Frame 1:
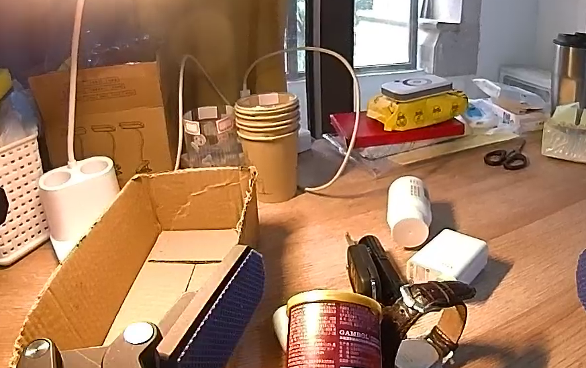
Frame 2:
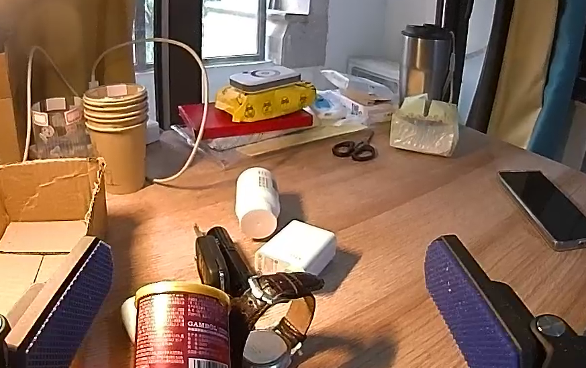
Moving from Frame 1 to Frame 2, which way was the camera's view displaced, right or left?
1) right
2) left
1)
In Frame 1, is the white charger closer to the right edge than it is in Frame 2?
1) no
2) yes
2)
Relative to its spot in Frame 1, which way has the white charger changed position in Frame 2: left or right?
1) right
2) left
2)
